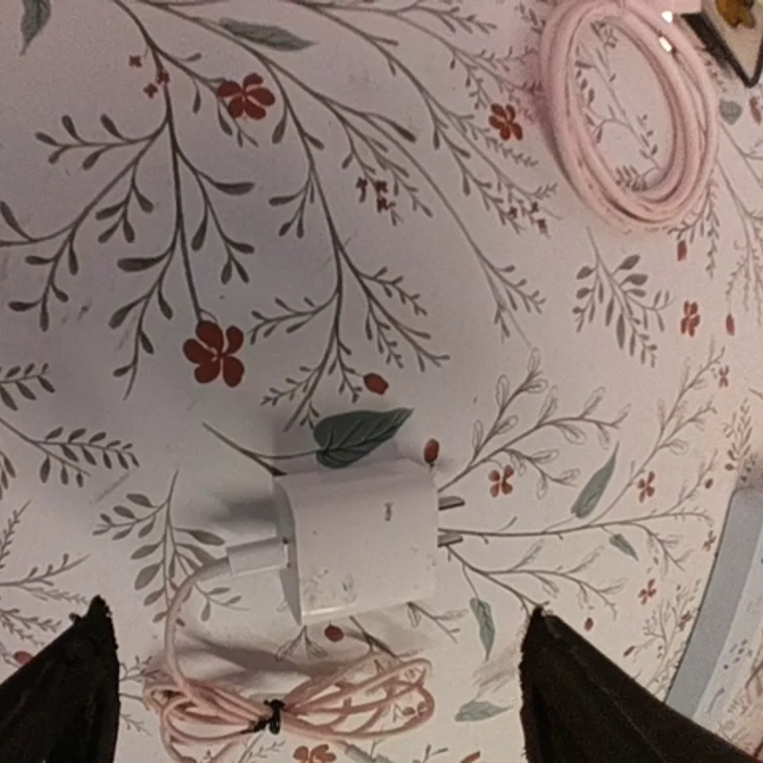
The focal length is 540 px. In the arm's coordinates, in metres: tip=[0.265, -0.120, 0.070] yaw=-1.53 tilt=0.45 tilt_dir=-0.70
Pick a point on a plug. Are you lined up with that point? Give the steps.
Plug: pixel (360, 525)
Where the gripper would land: (260, 541)
Error right in the image ≈ 0.025 m
Error up in the image ≈ 0.006 m
Image right, in the arm's axes = (cos(yaw), sin(yaw)) = (cos(-1.53), sin(-1.53)) = (0.041, -0.999)
Image up, in the arm's axes = (-sin(yaw), cos(yaw)) = (0.999, 0.041)
Move = error right * image right + error up * image up = 0.025 * (0.041, -0.999) + 0.006 * (0.999, 0.041) = (0.007, -0.025) m
Goal = tip + move = (0.265, -0.120) + (0.007, -0.025) = (0.272, -0.145) m
Distance to move = sqrt(0.007^2 + (-0.025)^2) = 0.026 m
Lined up (within 0.02 m)? 0.026 >= 0.02, so no
